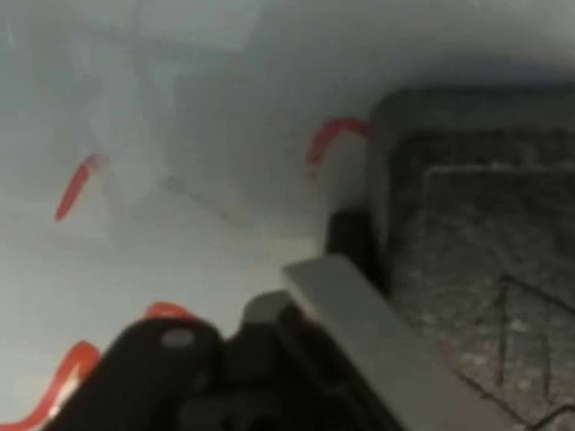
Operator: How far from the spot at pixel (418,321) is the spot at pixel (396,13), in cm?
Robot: approximately 5.3 cm
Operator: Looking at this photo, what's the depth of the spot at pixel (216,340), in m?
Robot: approximately 0.116 m
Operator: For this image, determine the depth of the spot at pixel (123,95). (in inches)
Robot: approximately 6.2 in
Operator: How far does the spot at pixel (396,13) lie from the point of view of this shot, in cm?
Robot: approximately 14.9 cm
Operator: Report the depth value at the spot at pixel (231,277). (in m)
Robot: approximately 0.171 m
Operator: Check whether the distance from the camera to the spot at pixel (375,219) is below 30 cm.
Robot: yes
